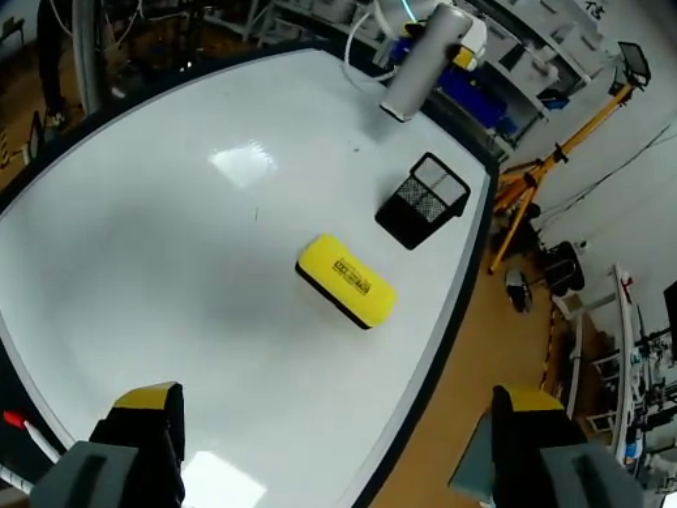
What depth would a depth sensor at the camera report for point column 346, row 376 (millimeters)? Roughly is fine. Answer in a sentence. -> From the viewpoint of this photo, point column 346, row 376 is 261 millimetres away.
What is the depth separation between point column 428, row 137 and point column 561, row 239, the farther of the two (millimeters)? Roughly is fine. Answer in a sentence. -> Compared with point column 428, row 137, point column 561, row 239 is farther from the lens by 1514 millimetres.
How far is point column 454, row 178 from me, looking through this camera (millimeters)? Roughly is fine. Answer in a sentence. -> In this image, the depth of point column 454, row 178 is roughly 334 millimetres.
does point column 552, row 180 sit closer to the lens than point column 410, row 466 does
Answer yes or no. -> no
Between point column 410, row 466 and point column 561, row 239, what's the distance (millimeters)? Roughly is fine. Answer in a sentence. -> The direct distance between point column 410, row 466 and point column 561, row 239 works out to 2481 millimetres.
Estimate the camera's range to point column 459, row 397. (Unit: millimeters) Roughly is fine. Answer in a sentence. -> From the lens, point column 459, row 397 is about 1185 millimetres away.
